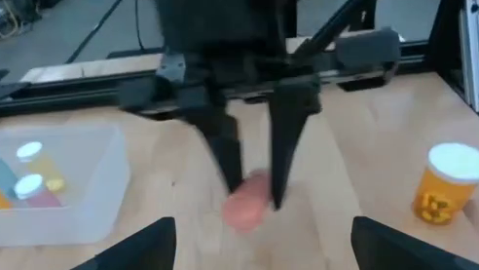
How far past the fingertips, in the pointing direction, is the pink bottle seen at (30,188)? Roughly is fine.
18 centimetres
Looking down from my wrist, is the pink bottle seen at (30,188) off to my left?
yep
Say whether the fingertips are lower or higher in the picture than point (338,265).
higher
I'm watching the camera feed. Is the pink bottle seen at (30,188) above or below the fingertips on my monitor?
above
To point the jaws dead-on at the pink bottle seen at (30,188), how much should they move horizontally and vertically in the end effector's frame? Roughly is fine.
21 centimetres to the left, then 6 centimetres down
